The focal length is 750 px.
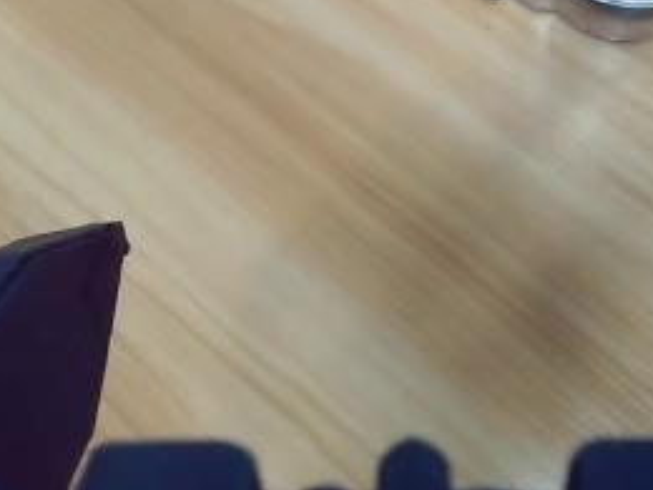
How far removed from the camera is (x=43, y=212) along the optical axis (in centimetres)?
32.2

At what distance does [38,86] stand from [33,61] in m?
0.013

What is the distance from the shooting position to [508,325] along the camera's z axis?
0.270m

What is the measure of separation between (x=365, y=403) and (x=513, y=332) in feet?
0.199

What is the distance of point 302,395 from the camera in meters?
0.279

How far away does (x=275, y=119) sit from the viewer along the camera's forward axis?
12.25 inches

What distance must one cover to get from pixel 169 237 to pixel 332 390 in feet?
0.299

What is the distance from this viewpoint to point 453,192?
0.943 feet

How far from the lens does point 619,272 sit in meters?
0.266

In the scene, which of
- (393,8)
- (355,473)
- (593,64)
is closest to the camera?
(355,473)

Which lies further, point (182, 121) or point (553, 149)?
point (182, 121)

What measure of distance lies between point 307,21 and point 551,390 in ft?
0.594

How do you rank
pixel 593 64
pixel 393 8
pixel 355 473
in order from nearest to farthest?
pixel 355 473 < pixel 593 64 < pixel 393 8

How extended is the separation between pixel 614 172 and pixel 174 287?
0.176m

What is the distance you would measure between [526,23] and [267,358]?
0.169 meters

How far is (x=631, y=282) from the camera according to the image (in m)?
0.264

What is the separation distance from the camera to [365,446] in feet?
0.886

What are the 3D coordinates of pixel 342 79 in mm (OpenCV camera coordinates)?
(7, -68, 310)

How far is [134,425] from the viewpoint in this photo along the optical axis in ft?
0.950

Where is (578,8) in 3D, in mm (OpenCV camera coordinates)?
(97, -91, 280)

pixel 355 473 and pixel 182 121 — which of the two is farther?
pixel 182 121

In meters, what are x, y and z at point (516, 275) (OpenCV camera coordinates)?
(0.071, 0.011, 0.274)
